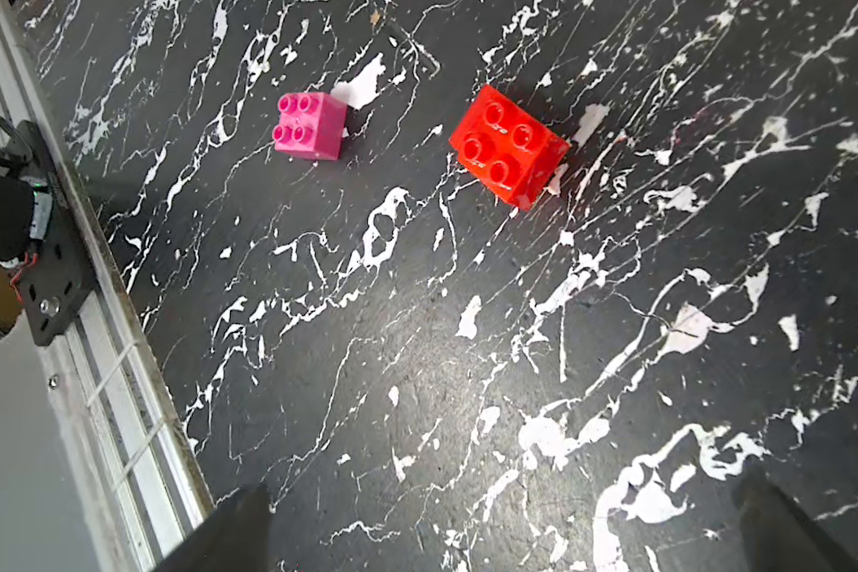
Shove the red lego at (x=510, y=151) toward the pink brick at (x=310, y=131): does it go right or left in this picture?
left
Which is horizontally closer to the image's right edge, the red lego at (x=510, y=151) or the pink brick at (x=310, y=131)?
the red lego
